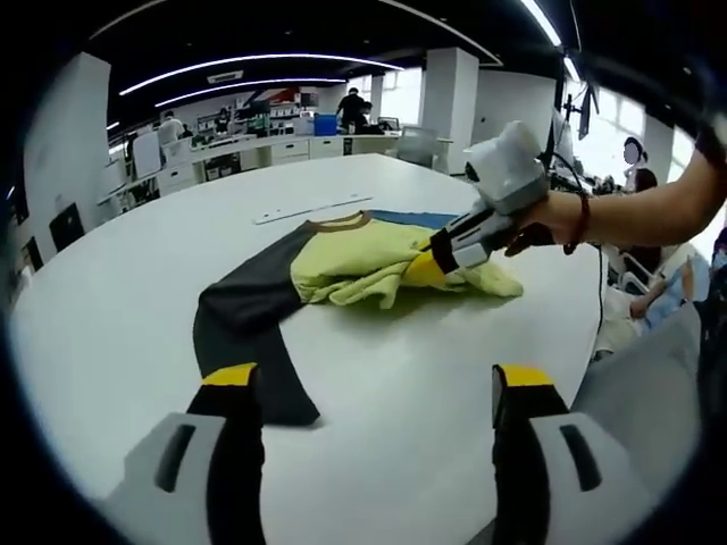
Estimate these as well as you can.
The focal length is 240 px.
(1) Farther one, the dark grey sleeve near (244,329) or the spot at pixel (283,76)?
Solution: The spot at pixel (283,76).
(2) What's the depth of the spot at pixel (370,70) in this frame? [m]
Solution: ~5.103 metres.
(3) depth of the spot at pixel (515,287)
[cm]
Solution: ~31.8 centimetres.
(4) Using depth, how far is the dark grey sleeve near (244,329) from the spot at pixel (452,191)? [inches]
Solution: ~27.3 inches.
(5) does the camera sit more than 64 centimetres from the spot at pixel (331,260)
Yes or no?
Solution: No.
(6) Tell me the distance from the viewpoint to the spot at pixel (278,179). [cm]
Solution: ~72.1 centimetres.
